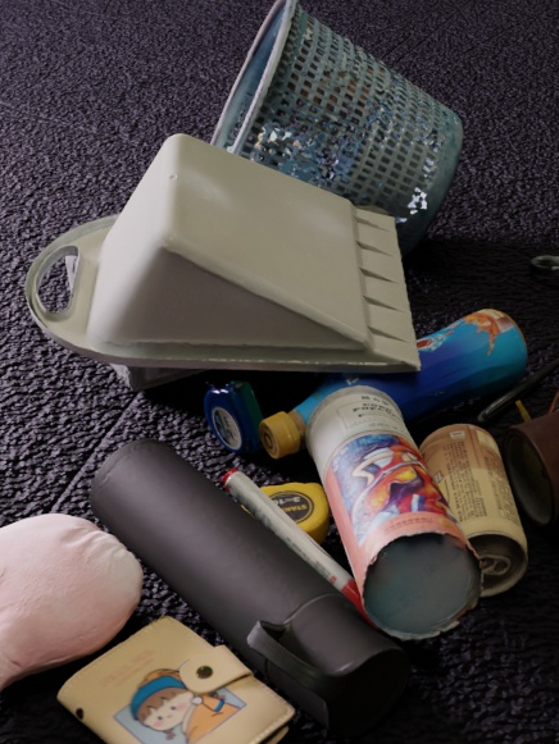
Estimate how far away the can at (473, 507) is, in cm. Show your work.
Edge pixels: (449, 424), (515, 584)
Real span parallel to the image plane: about 11.4 cm
Span in pixels = sqrt((515 - 449)^2 + (584 - 424)^2) = 173 px
Focal length: about 1180 px
Distance from the camera = focal length * real span / span in pixels = 1180 * 11.4 / 173 = 77.8 cm
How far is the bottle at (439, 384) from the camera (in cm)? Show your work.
Edge pixels: (264, 450), (523, 335)
Real span parallel to the image plane: about 21.2 cm
Span in pixels = sqrt((523 - 264)^2 + (450 - 335)^2) = 283 px
Distance from the camera = focal length * real span / span in pixels = 1180 * 21.2 / 283 = 88.4 cm
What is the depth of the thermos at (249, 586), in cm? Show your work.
Edge pixels: (106, 459), (386, 713)
Real span parallel to the image plane: about 22.6 cm
Span in pixels = sqrt((386 - 106)^2 + (713 - 459)^2) = 378 px
Distance from the camera = focal length * real span / span in pixels = 1180 * 22.6 / 378 = 70.6 cm
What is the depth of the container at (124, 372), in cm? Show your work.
Edge pixels: (65, 257), (190, 376)
Real span parallel to the image plane: about 14.1 cm
Span in pixels = sqrt((190 - 65)^2 + (376 - 257)^2) = 173 px
Distance from the camera = focal length * real span / span in pixels = 1180 * 14.1 / 173 = 96.2 cm
